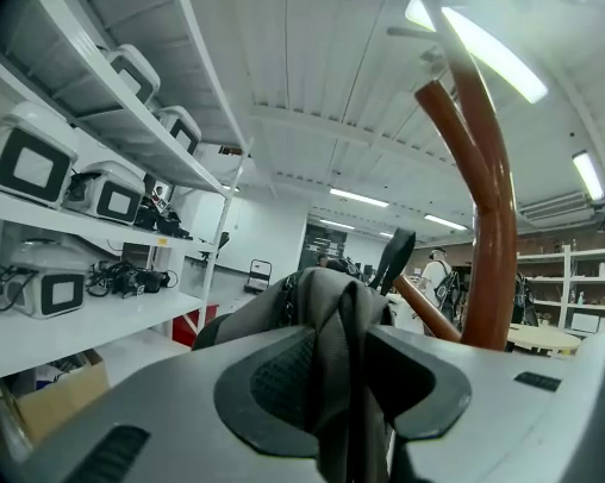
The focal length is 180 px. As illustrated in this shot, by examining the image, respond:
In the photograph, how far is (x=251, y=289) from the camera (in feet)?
13.63

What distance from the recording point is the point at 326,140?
2.42m

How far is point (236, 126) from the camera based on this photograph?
110.8 centimetres

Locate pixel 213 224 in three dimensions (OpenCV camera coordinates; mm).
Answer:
(-2292, -438, 4525)

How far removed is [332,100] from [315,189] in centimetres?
230.2

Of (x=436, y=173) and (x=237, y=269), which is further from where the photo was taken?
(x=237, y=269)

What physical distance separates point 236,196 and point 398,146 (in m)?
4.10

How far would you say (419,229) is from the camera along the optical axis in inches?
170.07

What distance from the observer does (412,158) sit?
1929 mm

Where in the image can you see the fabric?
[338,319]

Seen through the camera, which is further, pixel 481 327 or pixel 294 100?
pixel 294 100

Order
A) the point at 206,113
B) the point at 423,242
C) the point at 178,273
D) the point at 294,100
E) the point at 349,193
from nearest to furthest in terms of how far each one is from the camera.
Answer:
the point at 206,113
the point at 178,273
the point at 294,100
the point at 349,193
the point at 423,242

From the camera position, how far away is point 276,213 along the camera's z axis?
15.500 ft

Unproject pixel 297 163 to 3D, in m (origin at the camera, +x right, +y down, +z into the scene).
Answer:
(-0.132, -1.501, 3.331)

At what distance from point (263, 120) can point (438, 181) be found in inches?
111.92

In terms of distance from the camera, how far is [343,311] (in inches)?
3.62

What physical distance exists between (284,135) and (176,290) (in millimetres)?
2464

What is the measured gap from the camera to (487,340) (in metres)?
0.07
